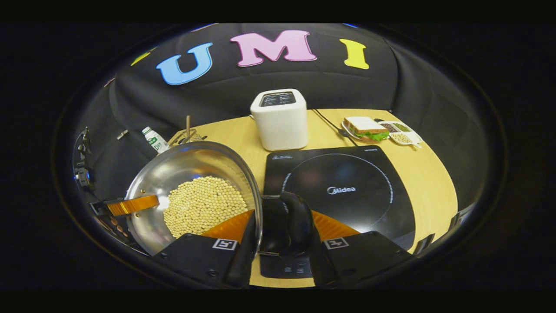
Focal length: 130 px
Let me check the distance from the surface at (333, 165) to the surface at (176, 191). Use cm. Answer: 33.0 centimetres
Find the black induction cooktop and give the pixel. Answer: (347, 191)
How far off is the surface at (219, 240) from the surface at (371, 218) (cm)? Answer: 21.1 centimetres
